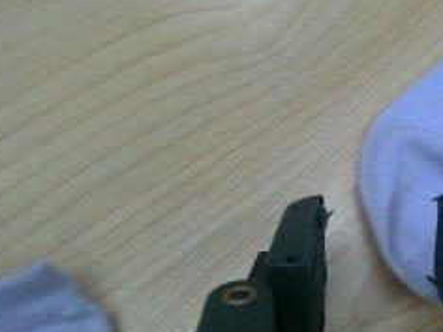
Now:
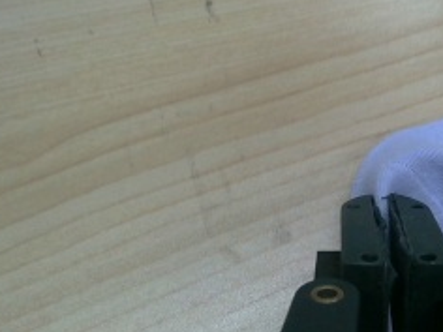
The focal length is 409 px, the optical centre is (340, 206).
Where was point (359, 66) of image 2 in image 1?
out of view
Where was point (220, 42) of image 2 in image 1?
out of view
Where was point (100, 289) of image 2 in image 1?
out of view
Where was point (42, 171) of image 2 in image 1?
out of view
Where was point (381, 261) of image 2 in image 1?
on the gripper
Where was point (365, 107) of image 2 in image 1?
out of view
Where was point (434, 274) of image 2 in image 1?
on the gripper
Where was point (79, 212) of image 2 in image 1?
out of view
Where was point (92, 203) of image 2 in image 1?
out of view
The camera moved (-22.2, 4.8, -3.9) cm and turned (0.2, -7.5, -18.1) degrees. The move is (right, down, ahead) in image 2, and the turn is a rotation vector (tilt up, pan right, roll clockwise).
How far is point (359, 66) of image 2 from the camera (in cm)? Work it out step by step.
In image 1: out of view, so can't triangulate
Depth by eye ≈ 15.3 cm
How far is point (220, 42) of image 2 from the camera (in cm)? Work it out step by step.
In image 1: out of view, so can't triangulate
Depth by eye ≈ 15.3 cm
